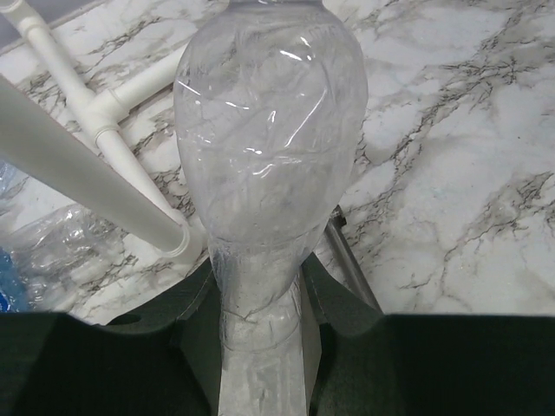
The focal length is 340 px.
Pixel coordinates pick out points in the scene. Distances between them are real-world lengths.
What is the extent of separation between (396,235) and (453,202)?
64mm

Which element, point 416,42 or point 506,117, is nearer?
point 506,117

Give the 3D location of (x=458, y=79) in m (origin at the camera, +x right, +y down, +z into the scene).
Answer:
(0.191, -0.143, 0.362)

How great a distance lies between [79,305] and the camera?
1.053 ft

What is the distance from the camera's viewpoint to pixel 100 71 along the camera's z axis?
1.365 feet

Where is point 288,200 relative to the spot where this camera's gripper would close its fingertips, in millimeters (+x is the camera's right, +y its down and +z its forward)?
(9, -23, -35)

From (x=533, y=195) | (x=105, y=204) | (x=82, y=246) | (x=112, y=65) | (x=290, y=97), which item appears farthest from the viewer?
(x=112, y=65)

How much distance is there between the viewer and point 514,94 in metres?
0.349

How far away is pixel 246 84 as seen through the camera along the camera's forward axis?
0.108 metres

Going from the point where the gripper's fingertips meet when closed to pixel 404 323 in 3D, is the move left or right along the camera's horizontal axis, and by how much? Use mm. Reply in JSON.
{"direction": "right", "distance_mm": 19}

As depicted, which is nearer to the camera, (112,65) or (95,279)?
(95,279)

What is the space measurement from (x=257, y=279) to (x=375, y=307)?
0.178m

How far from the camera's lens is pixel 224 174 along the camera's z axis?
0.362ft

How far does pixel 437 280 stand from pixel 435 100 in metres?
0.190

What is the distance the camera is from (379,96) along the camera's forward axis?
0.364m

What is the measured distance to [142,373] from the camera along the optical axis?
56mm

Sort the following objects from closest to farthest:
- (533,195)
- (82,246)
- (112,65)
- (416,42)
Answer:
1. (533,195)
2. (82,246)
3. (416,42)
4. (112,65)

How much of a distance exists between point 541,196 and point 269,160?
319mm

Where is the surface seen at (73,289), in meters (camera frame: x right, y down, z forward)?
(-0.201, 0.075, 0.327)

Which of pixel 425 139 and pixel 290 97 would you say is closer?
pixel 290 97

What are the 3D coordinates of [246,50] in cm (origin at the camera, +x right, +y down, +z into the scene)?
(-1.1, -5.2, 10.9)

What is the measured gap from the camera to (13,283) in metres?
0.310

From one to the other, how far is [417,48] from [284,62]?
34.0 cm

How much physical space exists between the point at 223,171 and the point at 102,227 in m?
0.288

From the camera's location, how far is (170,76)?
1.249 feet

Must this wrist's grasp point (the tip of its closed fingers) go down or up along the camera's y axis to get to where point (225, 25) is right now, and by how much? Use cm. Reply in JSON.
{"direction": "up", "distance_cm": 7.9}

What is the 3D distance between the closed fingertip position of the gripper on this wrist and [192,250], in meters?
0.164
